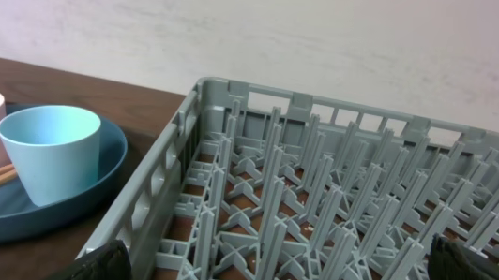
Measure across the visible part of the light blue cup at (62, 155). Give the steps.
Real span ≈ 8.9 cm
Edges: (39, 107), (80, 192)
Span in pixels = √((80 - 39)² + (192 - 107)²) = 94 px
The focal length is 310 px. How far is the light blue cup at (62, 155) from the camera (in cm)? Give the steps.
Depth = focal length · real span / span in pixels = 310 · 8.9 / 94 = 29.4 cm
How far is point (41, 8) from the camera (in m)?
0.534
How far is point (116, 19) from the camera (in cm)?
53.7
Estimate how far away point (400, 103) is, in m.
0.592
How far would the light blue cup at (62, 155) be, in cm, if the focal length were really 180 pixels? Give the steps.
Depth = focal length · real span / span in pixels = 180 · 8.9 / 94 = 17.0 cm
